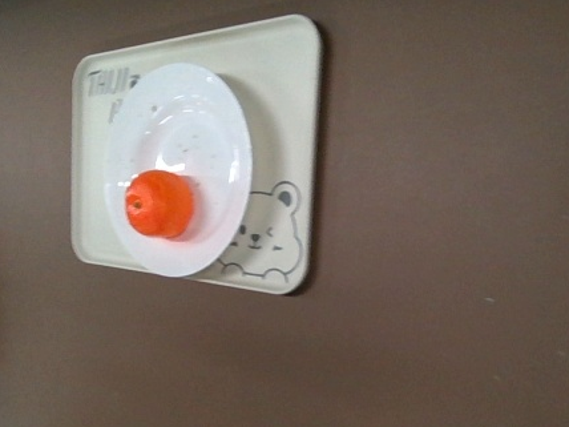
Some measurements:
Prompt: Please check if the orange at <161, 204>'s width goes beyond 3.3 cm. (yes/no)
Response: Yes.

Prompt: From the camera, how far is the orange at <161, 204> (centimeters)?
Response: About 54.1 cm.

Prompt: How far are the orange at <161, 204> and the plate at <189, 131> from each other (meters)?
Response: About 0.092 m.

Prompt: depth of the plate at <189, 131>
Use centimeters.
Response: About 56.9 cm.

